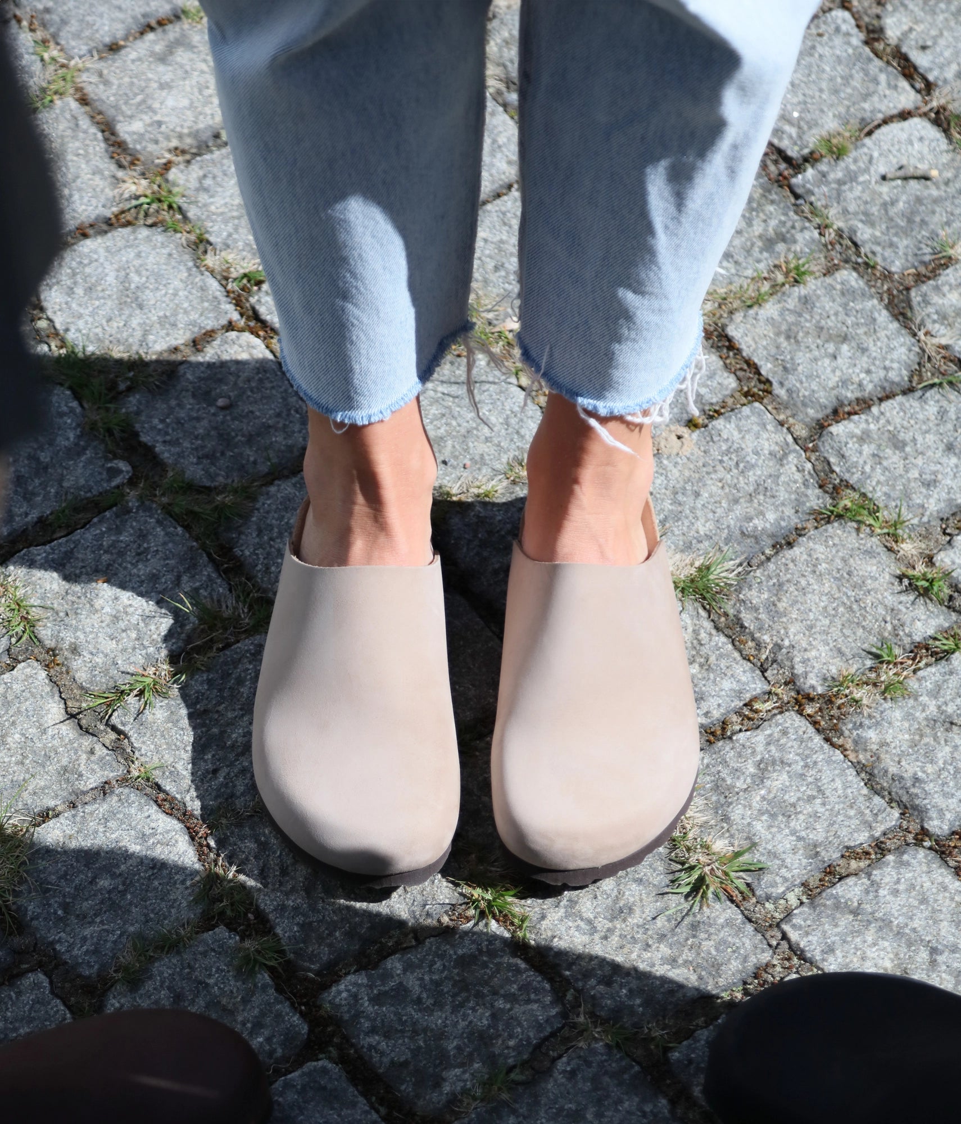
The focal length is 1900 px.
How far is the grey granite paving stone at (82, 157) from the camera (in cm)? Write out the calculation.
Opposite edges: (65, 97), (96, 221)
Real size ≈ 7.8 cm
Apparent size = √((96 − 65)² + (221 − 97)²) = 128 px
Depth = focal length × real size / apparent size = 1900 × 7.8 / 128 = 115.8 cm
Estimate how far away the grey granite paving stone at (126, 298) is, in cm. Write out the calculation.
Opposite edges: (41, 303), (231, 303)
Real size ≈ 11.2 cm
Apparent size = 231 − 41 = 190 px
Depth = focal length × real size / apparent size = 1900 × 11.2 / 190 = 112.0 cm
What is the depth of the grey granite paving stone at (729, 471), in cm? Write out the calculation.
Opposite edges: (652, 497), (827, 497)
Real size ≈ 9.8 cm
Apparent size = 827 − 652 = 175 px
Depth = focal length × real size / apparent size = 1900 × 9.8 / 175 = 106.4 cm
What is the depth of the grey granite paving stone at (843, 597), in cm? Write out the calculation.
Opposite edges: (756, 641), (885, 547)
Real size ≈ 8.6 cm
Apparent size = √((885 − 756)² + (641 − 547)²) = 160 px
Depth = focal length × real size / apparent size = 1900 × 8.6 / 160 = 102.1 cm
